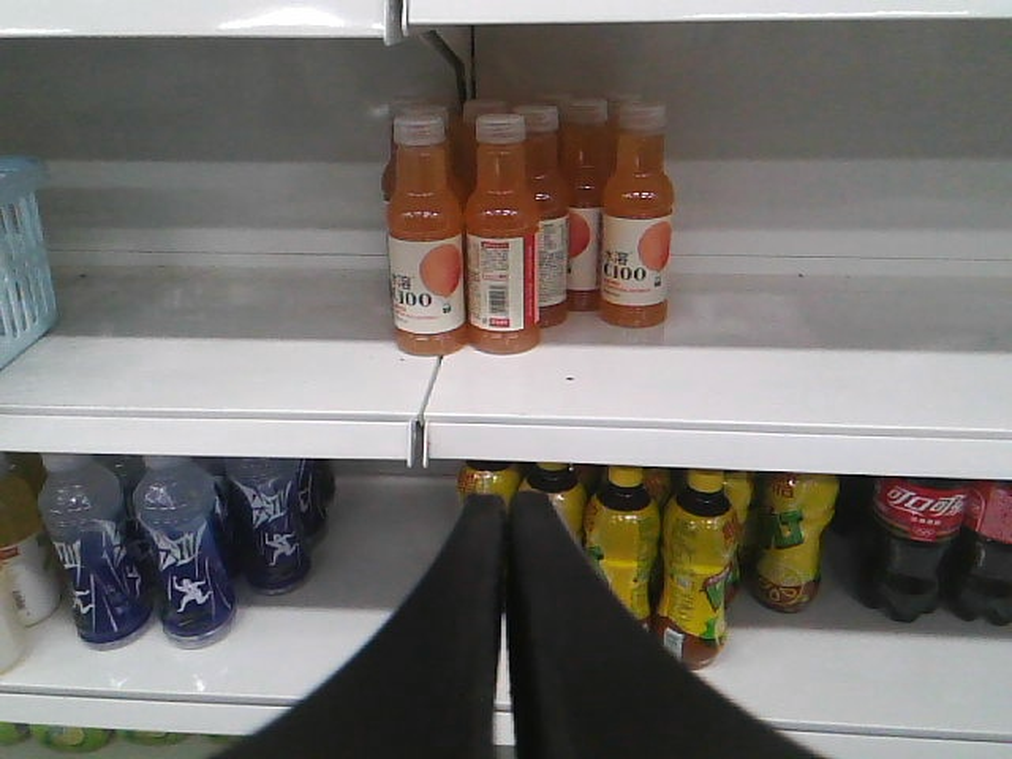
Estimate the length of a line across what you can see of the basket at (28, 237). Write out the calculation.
True span: about 16.2 cm
Endpoints: (28, 158), (28, 347)
Apparent span = 347 - 158 = 189 px
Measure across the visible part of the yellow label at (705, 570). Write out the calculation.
True span: about 5.4 cm
Endpoints: (665, 565), (727, 573)
Apparent span = sqrt((727 - 665)^2 + (573 - 565)^2) = 63 px
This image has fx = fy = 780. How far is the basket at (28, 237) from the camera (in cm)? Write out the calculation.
Distance from the camera = focal length * true span / apparent span = 780 * 16.2 / 189 = 66.9 cm
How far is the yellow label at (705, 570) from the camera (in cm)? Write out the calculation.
Distance from the camera = focal length * true span / apparent span = 780 * 5.4 / 63 = 66.9 cm
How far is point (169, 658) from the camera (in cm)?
75.7
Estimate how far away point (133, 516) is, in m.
0.76
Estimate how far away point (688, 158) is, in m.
0.82
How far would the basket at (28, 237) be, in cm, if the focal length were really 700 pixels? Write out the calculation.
Distance from the camera = focal length * true span / apparent span = 700 * 16.2 / 189 = 60.0 cm
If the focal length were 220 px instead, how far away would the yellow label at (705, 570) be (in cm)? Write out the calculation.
Distance from the camera = focal length * true span / apparent span = 220 * 5.4 / 63 = 18.9 cm
